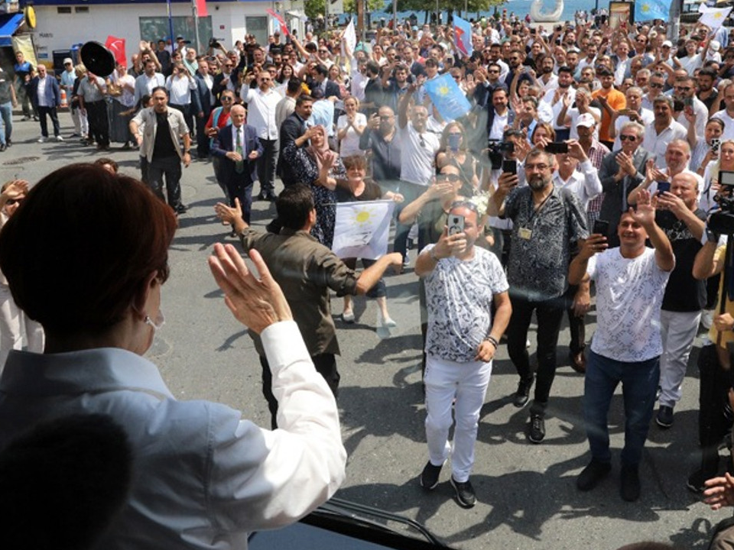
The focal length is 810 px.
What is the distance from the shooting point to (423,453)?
4.21 metres

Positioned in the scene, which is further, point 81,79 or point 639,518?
point 81,79

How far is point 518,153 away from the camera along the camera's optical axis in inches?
226

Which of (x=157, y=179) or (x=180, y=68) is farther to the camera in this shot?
(x=180, y=68)

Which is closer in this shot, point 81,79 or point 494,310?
point 494,310

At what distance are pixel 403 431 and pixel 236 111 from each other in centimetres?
477

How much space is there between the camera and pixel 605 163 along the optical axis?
591 centimetres

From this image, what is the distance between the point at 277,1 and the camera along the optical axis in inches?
437

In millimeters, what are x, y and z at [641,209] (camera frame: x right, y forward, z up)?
(1338, 3993, 319)

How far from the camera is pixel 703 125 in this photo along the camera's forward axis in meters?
6.50

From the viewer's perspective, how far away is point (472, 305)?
12.8ft

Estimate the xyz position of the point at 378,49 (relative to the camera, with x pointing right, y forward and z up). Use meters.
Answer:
(0.21, 15.56, 4.33)

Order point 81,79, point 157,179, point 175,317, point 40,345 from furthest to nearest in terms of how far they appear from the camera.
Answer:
point 81,79
point 157,179
point 175,317
point 40,345

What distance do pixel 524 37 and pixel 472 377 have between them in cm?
1560

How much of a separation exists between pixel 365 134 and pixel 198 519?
692 cm

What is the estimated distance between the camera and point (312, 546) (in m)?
2.28

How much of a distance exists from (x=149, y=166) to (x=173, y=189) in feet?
1.55

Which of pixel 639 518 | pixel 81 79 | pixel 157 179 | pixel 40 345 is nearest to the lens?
pixel 40 345

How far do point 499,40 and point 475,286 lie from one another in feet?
63.4

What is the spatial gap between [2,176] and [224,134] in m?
2.36

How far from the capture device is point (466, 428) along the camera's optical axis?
3884mm

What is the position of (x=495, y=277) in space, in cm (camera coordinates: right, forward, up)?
(64, 402, -1)

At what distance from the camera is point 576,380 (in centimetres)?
521
